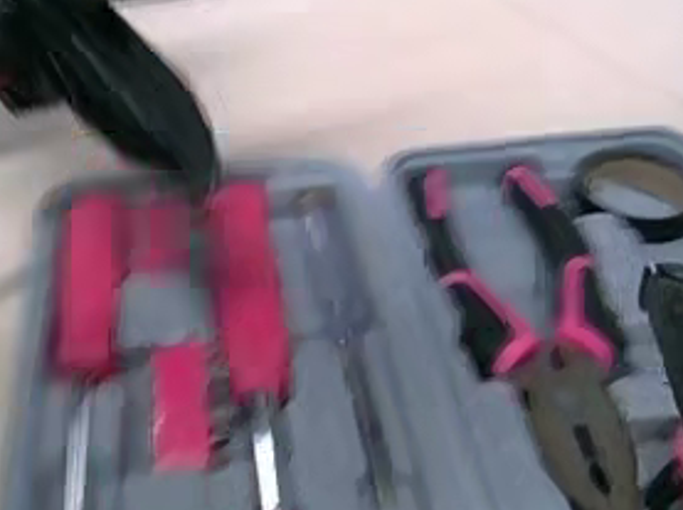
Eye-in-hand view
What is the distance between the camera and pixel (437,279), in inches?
approximately 12.5 in
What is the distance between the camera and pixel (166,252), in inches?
approximately 12.9 in
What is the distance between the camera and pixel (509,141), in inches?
approximately 14.5 in
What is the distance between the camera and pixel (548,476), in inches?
approximately 10.3 in
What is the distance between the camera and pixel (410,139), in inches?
approximately 15.6 in
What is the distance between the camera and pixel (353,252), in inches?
approximately 12.9 in
